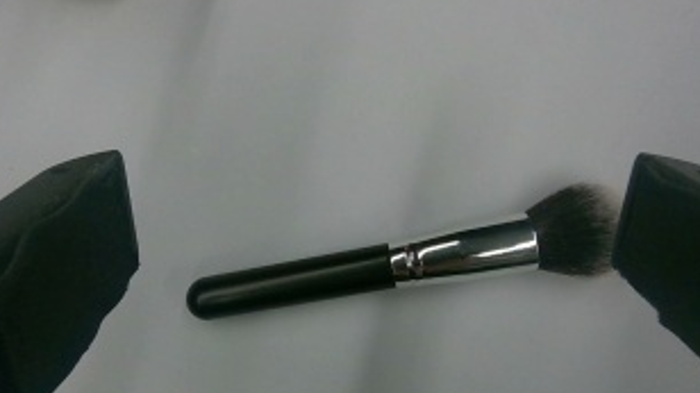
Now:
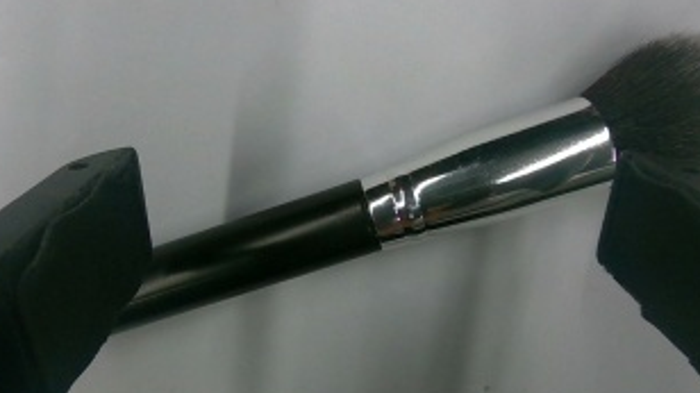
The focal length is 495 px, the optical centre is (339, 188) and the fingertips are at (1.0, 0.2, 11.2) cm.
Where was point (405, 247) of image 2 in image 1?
[412, 294]
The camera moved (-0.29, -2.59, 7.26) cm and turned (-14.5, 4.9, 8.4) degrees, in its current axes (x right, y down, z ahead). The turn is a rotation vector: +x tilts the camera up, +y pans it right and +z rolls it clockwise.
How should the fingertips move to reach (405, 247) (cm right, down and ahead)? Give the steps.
Same point in image 1: (412, 294)
Lens distortion: small
Corrected for the turn = (412, 294) rotated by (14.5, -4.9, -8.4) degrees = (373, 159)
Disparity in y = 159 - 247 = -88 px
Pixels from centre = 159 - 188 = -29 px
Depth = (focal length * move down - pixels from centre * move ahead) / disparity = (495 * (-2.59) - (-29) * 7.26) / (-88) = (-1282.05 - (-210.54)) / (-88) = -1071.51 / (-88) = 12.2 cm
Right of the camera = (x - centre x) * depth / focal length = (405 - 339) * 12.2 / 495 = 1.6 cm
Down from the camera = (y - centre y) * depth / focal length = (247 - 188) * 12.2 / 495 = 1.5 cm
From the fingertips = (right, down, depth) - fingertips = (1.6, 1.5, 12.2) - (1.0, 0.2, 11.2) = (0.6, 1.3, 1.0) cm
Between the fingers? maybe
